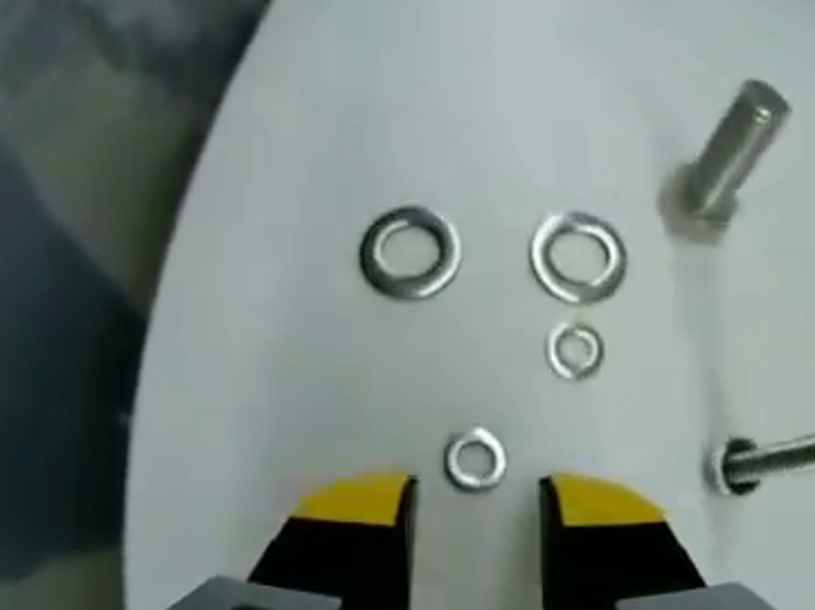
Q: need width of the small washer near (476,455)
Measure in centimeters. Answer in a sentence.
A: For the small washer near (476,455), the width is 1.8 centimeters.
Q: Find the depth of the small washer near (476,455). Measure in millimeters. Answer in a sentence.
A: The distance from the camera to the small washer near (476,455) is 138 millimeters.
